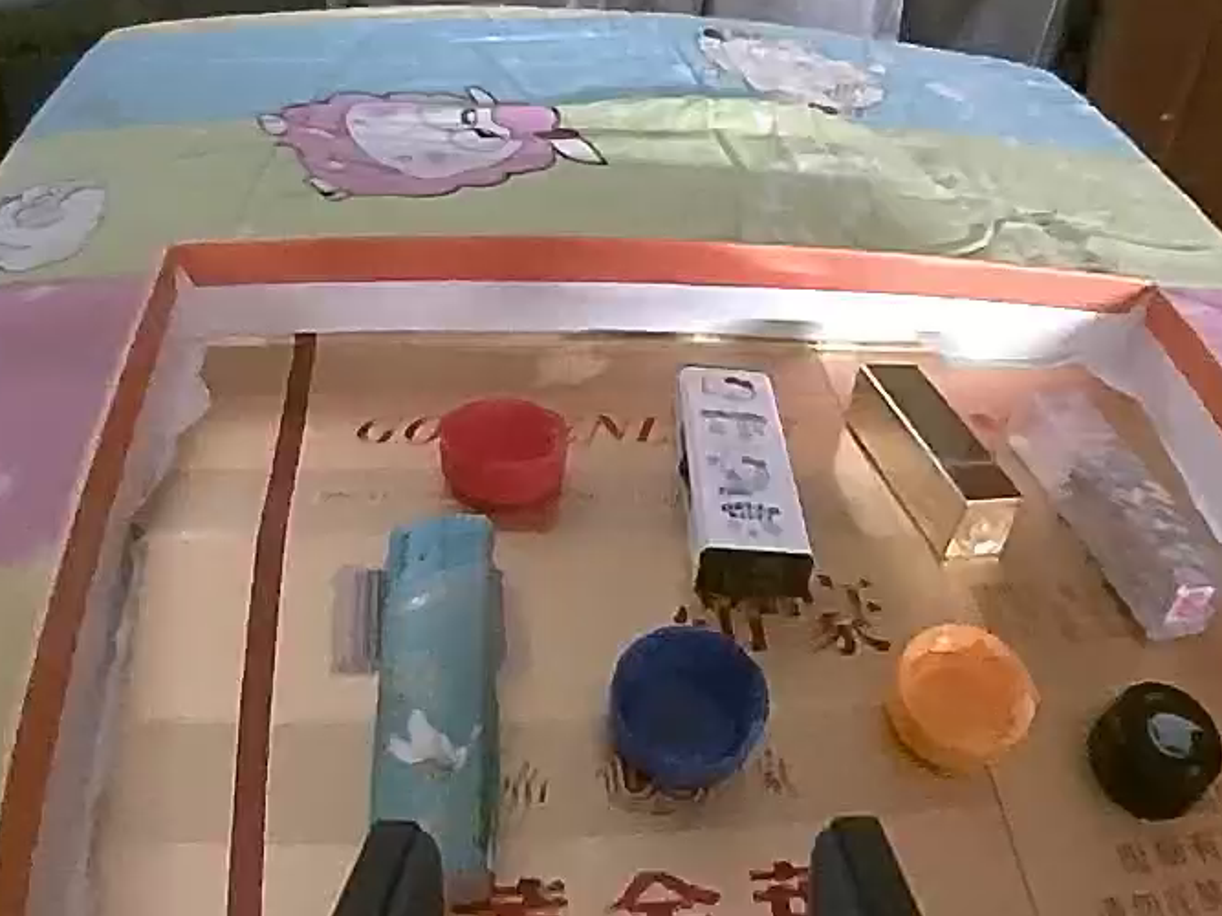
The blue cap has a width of 3 cm.
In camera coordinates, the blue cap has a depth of 21 cm.
